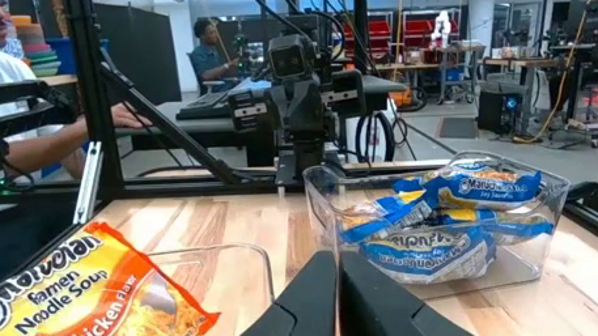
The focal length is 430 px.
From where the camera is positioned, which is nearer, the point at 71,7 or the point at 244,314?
the point at 244,314

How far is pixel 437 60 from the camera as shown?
5.247 m

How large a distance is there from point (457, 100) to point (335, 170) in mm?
5084

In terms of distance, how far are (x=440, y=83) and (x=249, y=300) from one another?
17.457ft

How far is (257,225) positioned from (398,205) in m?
0.258

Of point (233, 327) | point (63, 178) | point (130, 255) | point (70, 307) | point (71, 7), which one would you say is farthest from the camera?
point (63, 178)

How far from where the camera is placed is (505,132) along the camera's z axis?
4601 mm

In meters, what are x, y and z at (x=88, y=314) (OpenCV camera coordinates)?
(-0.132, 0.092, 0.258)

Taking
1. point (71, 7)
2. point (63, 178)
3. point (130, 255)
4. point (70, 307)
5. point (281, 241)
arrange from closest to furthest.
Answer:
point (70, 307)
point (130, 255)
point (281, 241)
point (71, 7)
point (63, 178)

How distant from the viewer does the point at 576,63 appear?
14.580ft

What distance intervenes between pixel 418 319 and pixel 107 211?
757mm

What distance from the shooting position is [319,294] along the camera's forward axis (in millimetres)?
77

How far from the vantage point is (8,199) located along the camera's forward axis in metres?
0.824

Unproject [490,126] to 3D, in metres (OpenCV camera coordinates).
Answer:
(2.086, -0.452, 4.668)

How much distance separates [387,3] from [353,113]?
4868 mm

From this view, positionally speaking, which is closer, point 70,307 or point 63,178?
point 70,307

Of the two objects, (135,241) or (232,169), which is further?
(232,169)

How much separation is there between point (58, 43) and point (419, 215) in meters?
2.943

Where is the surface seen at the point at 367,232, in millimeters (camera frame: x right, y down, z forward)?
(70, 66, 432)

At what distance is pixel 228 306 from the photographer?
1.397ft

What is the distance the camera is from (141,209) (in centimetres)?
73.3

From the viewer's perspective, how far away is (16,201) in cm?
82.7

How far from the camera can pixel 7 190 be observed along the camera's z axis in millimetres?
840
